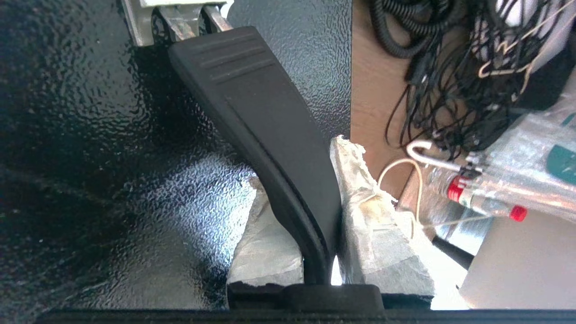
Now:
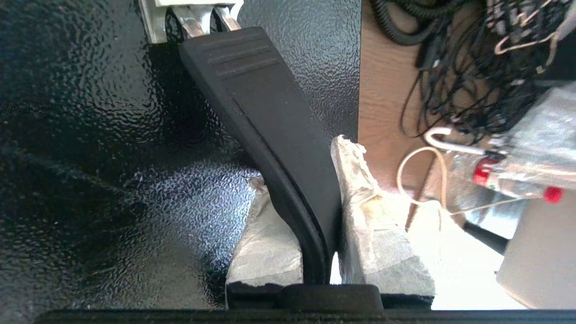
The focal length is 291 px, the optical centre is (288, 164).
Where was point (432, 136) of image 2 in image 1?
[413, 148]
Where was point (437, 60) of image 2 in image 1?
[425, 76]
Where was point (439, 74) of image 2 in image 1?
[425, 90]
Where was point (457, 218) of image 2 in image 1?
[428, 231]
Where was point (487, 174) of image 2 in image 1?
[461, 190]
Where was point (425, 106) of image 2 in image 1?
[410, 119]
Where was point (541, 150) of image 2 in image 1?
[512, 171]
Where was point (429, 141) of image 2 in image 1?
[410, 154]
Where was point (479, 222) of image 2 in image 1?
[448, 237]
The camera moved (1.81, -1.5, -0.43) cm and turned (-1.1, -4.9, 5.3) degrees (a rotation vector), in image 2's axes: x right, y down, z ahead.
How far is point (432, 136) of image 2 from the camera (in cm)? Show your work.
Match in image 1: (413, 148)
Lens distortion: small
Without the rotation = (413, 148) rotated by (1.1, 4.9, -5.3) degrees = (441, 128)
Parallax in x = 441 - 432 = 9 px, too small to triangulate
Depth ≈ 65.6 cm
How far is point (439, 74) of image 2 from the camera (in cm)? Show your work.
Match in image 1: (425, 90)
Lens distortion: small
Without the rotation = (425, 90) rotated by (1.1, 4.9, -5.3) degrees = (449, 66)
Parallax in x = 449 - 439 = 10 px
Pixels from centre = 449 - 288 = 161 px
Depth = (focal length * move right - pixels from centre * move ahead) / parallax = (291 * 1.81 - 161 * (-0.43)) / 10 = (526.71 - (-69.23)) / 10 = 595.94 / 10 = 59.6 cm
